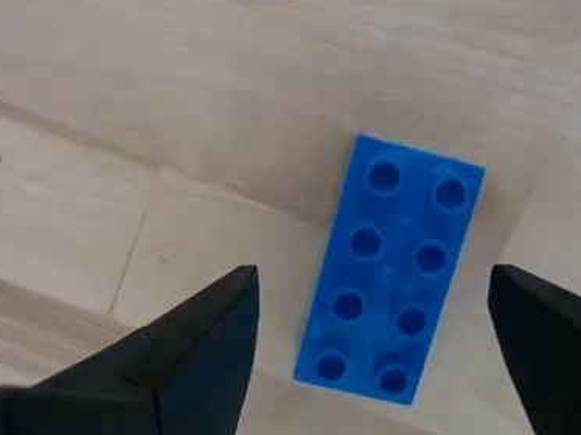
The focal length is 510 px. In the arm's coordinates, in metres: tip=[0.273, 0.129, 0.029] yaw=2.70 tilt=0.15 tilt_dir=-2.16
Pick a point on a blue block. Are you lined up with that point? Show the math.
Blue block: at (409, 188)
Spot straight below the gripper: (367, 262)
Error right in the picture ≈ 0.009 m
Error up in the picture ≈ 0.018 m
Picture right, in the arm's axes = (cos(yaw), sin(yaw)) = (cos(2.70), sin(2.70)) = (-0.904, 0.427)
Picture up, in the arm's axes = (-sin(yaw), cos(yaw)) = (-0.427, -0.904)
Move = error right × picture right + error up × picture up = 0.009 × (-0.904, 0.427) + 0.018 × (-0.427, -0.904) = (-0.016, -0.012) m
Goal = tip + move = (0.273, 0.129) + (-0.016, -0.012) = (0.257, 0.117) m
Length of the move = √((-0.016)² + (-0.012)²) = 0.02000 m
Lined up (within 0.02 m)? 0.02000 ≥ 0.02, so no
